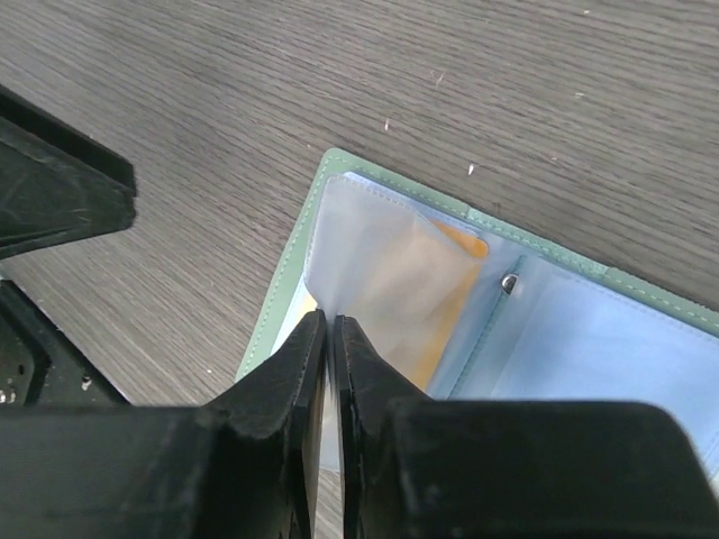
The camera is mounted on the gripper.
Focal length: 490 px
What's the z-distance of the spot at (x=422, y=134) from the camera? Reply in plain English.
=> Approximately 16.6 cm.
From where the camera is, is the spot at (x=466, y=218) the more distant one compared to the holder at (x=599, y=337)?
=> yes
Which is farther out, the spot at (x=711, y=225) or the spot at (x=575, y=487)? Reply in plain English.
=> The spot at (x=711, y=225) is deeper.
Roughly how far is the holder at (x=599, y=337) from the spot at (x=711, y=225) in the actual scene? Reply in plain English.
=> Straight line: 4.1 cm.
